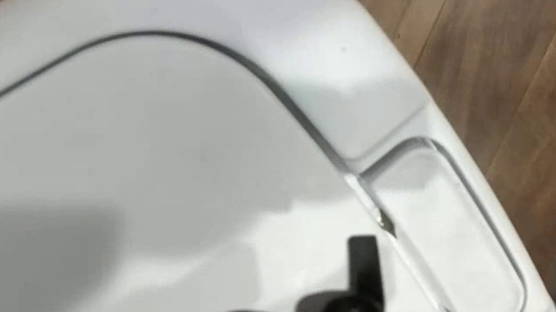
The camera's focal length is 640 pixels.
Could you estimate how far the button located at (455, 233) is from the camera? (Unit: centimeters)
I'd say 23.9 cm.

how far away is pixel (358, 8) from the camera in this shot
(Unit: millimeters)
233 mm.

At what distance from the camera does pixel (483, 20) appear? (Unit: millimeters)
I'd say 804 mm.

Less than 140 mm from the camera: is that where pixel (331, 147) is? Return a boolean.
false

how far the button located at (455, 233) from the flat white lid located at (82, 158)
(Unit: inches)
Best guess: 5.4 in.

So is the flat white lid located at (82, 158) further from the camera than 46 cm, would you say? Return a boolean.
false

